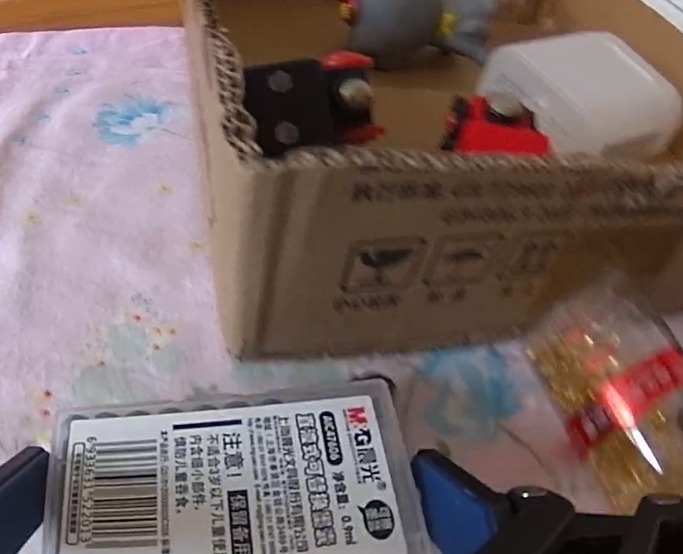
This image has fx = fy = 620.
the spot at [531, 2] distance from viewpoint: 37.9 centimeters
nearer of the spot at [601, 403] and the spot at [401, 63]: the spot at [601, 403]
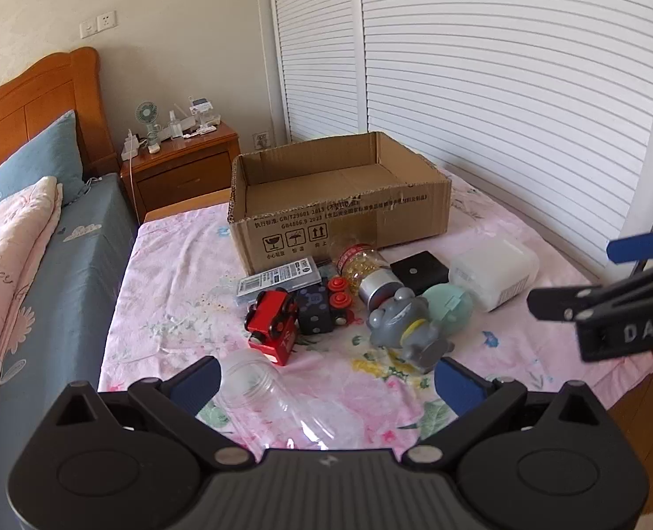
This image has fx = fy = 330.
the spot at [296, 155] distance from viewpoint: 53.1 centimeters
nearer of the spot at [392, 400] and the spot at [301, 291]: the spot at [392, 400]
